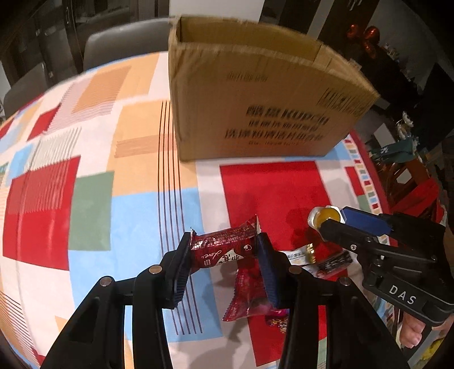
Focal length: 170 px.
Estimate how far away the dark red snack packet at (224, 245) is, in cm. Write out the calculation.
Physical span ≈ 2.2 cm
Edge pixels: (221, 230), (229, 261)
Span in pixels = √((229 − 221)² + (261 − 230)²) = 32 px
Distance from the camera = focal length × physical span ÷ span in pixels = 170 × 2.2 ÷ 32 = 11.7 cm
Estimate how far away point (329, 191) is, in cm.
24.0
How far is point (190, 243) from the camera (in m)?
0.106
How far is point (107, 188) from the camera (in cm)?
19.2
